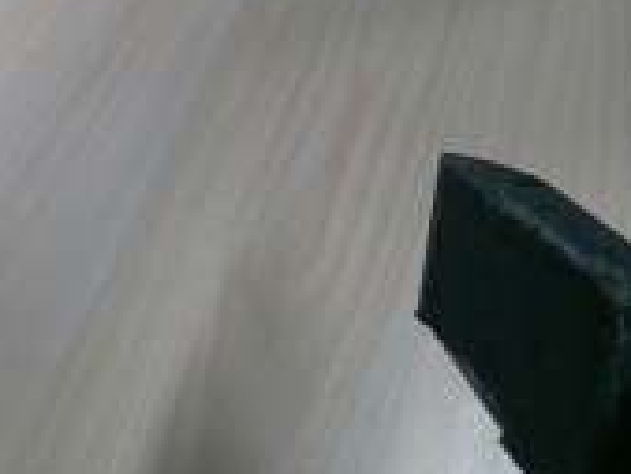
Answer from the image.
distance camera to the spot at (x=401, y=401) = 0.166 meters
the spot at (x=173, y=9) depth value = 0.211 meters
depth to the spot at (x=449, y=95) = 0.213 meters
